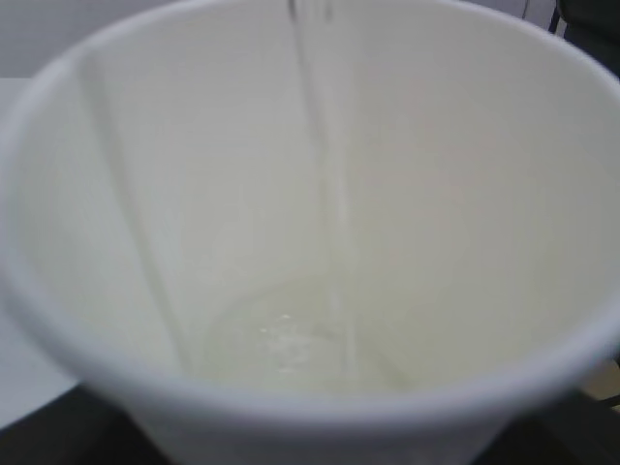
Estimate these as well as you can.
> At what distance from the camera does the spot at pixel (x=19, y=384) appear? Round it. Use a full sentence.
The spot at pixel (x=19, y=384) has a depth from the camera of 0.24 meters.
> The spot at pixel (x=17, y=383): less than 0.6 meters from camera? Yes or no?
yes
